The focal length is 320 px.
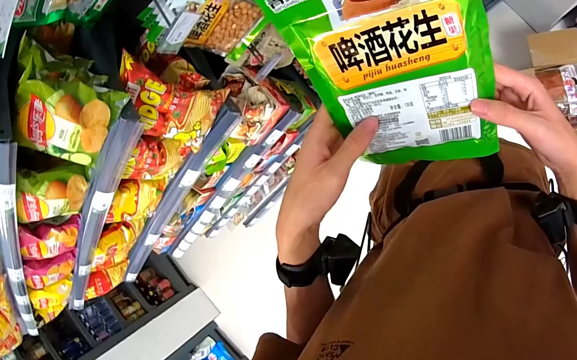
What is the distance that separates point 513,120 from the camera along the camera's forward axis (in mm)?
210

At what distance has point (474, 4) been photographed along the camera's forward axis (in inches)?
6.79

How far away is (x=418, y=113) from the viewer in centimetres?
25.8

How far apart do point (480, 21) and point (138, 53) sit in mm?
760

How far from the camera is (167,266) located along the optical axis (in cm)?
225.0

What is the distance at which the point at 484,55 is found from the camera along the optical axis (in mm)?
203

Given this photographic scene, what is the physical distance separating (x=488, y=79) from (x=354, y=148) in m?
0.135

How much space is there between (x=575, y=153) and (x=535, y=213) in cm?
8.2

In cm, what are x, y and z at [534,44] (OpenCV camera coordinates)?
(80.0, -48.5, 75.9)

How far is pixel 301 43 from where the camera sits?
0.778 feet

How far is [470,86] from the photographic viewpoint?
0.724 ft

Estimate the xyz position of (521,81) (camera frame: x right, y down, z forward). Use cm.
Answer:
(20.0, -9.1, 21.3)

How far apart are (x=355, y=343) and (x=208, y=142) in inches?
24.18

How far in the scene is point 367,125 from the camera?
275mm

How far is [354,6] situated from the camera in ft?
0.663

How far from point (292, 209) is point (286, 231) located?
0.086ft

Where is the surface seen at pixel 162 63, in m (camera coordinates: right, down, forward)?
(-0.301, -0.262, 0.655)
